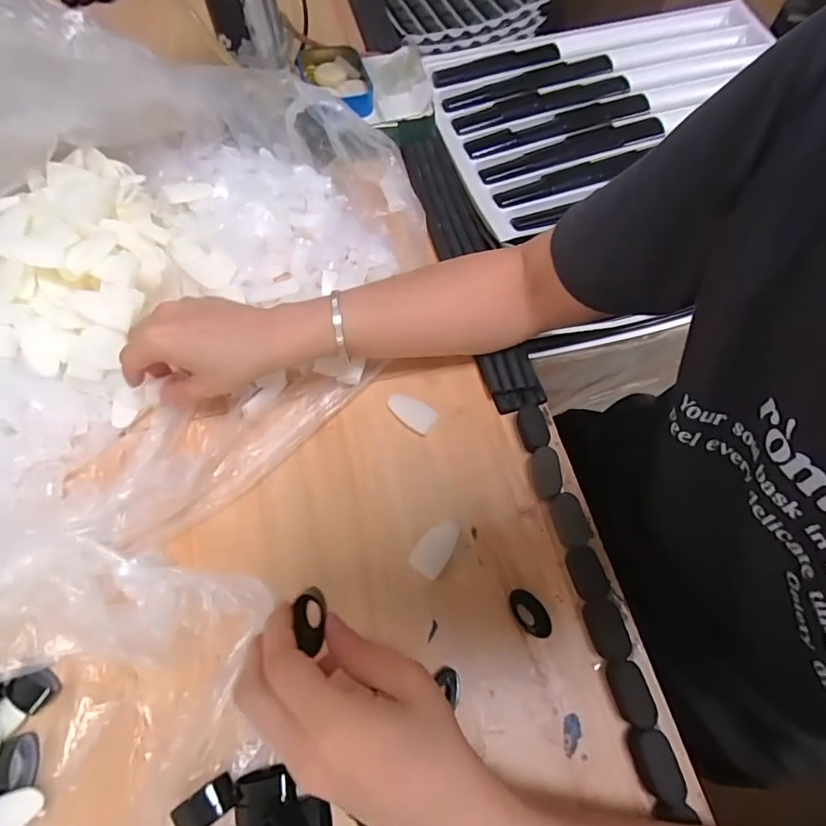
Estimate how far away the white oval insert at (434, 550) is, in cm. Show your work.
Edges: (453, 521), (419, 573)
True size: about 4.5 cm
Size in pixels = sqrt((453 - 419)^2 + (573 - 521)^2) = 62 px
Focal length: about 480 px
Distance from the camera = focal length * true size / size in pixels = 480 * 4.5 / 62 = 34.8 cm
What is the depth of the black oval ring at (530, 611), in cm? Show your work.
Edges: (513, 589), (546, 638)
True size: about 4.0 cm
Size in pixels = sqrt((546 - 513)^2 + (638 - 589)^2) = 59 px
Distance from the camera = focal length * true size / size in pixels = 480 * 4.0 / 59 = 32.5 cm
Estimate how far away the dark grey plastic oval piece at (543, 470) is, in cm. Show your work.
Edges: (540, 448), (550, 499)
True size: about 4.1 cm
Size in pixels = sqrt((550 - 540)^2 + (499 - 448)^2) = 52 px
Distance from the camera = focal length * true size / size in pixels = 480 * 4.1 / 52 = 37.8 cm
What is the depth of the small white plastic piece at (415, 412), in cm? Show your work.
Edges: (388, 398), (433, 426)
True size: about 4.4 cm
Size in pixels = sqrt((433 - 388)^2 + (426 - 398)^2) = 53 px
Distance from the camera = focal length * true size / size in pixels = 480 * 4.4 / 53 = 39.8 cm
